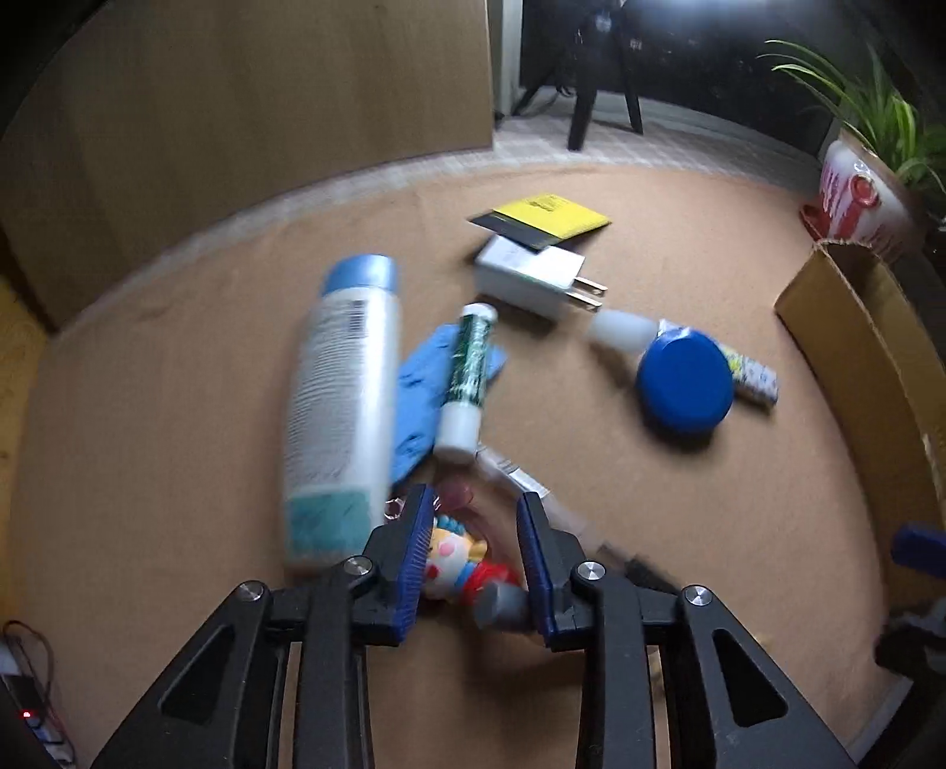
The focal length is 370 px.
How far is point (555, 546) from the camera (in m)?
0.088
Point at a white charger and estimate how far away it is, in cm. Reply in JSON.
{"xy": [532, 274], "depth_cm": 16.5}
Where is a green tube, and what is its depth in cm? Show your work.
Location: (466, 378)
Endpoints: (449, 379), (487, 387)
Span in pixels = sqrt((487 - 449)**2 + (387 - 379)**2) = 39 px
True span ~ 1.6 cm
Distance from the camera = focal length * true span / span in pixels = 370 * 1.6 / 39 = 15.2 cm
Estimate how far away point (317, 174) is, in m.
0.253
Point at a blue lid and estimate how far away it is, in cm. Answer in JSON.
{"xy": [686, 388], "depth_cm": 14.5}
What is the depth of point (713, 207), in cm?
24.6
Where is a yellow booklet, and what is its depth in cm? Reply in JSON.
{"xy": [553, 215], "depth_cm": 20.7}
